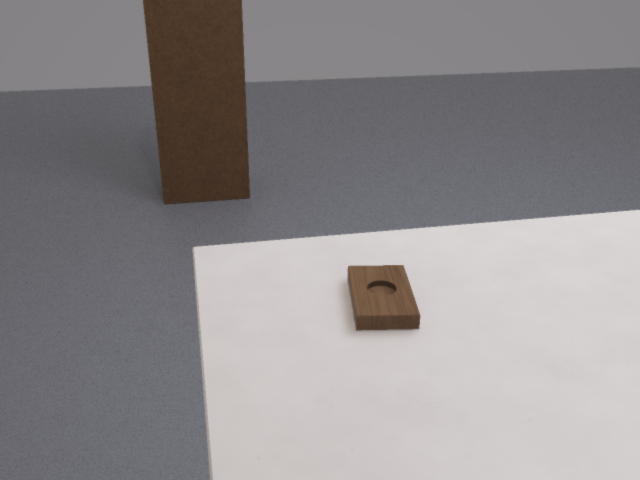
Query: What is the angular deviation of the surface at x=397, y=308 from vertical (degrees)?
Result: 90 degrees
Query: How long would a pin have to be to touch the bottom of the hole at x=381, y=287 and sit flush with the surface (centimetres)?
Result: 0.7 cm
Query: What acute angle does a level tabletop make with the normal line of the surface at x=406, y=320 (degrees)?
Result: 2 degrees
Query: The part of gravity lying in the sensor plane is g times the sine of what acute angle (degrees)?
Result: 64 degrees
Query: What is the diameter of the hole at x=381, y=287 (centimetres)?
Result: 3.1 cm
